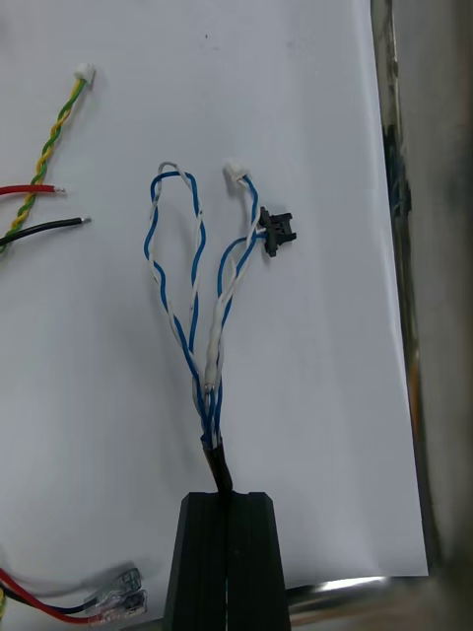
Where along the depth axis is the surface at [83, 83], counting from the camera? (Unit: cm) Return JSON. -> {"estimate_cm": 10.9}
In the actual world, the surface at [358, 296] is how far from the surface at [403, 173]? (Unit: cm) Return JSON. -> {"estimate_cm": 4.1}
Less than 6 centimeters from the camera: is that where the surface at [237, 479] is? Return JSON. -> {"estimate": false}
